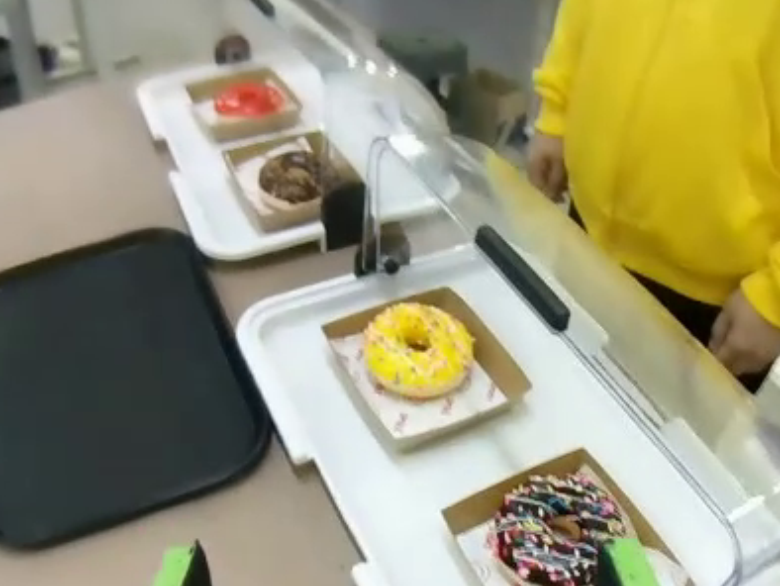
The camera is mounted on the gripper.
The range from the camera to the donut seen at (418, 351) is 61.4 cm.
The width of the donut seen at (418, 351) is 9.0 cm.
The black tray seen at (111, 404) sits 56.8 cm from the camera.
